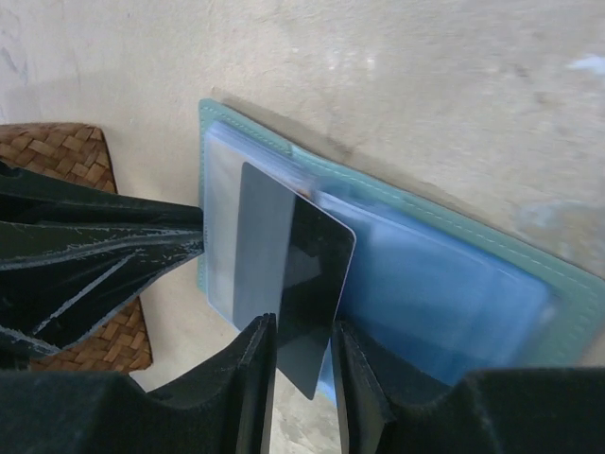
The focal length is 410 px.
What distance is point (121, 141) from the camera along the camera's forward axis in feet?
0.85

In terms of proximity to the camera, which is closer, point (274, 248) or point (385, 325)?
point (385, 325)

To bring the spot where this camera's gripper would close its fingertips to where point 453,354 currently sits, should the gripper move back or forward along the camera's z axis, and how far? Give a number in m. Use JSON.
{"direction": "back", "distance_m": 0.021}

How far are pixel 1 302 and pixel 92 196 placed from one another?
0.05 meters

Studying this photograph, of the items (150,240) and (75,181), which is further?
(75,181)

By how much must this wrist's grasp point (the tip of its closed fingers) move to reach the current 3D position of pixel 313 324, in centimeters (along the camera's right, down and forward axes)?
(0.4, 0.0, 1.0)

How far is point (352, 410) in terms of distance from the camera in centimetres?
9.8

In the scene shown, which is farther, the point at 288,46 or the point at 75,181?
the point at 75,181

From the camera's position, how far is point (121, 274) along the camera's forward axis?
0.580 ft

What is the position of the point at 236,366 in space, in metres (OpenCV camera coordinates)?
(-0.015, 0.031, 0.091)

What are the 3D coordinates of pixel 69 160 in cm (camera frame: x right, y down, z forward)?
(-14.6, -4.2, 25.9)

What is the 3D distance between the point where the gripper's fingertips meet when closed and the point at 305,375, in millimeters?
32

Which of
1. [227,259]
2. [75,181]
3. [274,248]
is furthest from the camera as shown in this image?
[75,181]

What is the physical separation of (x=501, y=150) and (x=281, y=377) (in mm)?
152

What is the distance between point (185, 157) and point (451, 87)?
14.2 centimetres

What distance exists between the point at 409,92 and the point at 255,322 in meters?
0.09

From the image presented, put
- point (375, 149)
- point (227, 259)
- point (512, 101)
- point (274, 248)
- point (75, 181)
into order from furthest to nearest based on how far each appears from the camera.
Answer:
point (75, 181) > point (227, 259) > point (274, 248) > point (375, 149) > point (512, 101)

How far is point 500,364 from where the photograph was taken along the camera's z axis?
116 millimetres

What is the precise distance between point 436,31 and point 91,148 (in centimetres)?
23.5

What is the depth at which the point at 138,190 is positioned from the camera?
0.850 ft

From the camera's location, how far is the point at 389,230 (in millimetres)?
130

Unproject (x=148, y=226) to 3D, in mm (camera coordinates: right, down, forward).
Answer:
(-64, 0, 171)

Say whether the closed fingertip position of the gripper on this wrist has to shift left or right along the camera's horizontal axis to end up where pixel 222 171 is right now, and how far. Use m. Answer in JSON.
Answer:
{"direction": "left", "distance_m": 0.034}

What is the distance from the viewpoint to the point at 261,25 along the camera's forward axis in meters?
0.15

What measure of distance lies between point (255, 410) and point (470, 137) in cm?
8.8

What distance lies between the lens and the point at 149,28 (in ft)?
0.67

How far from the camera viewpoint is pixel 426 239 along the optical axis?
0.12 m
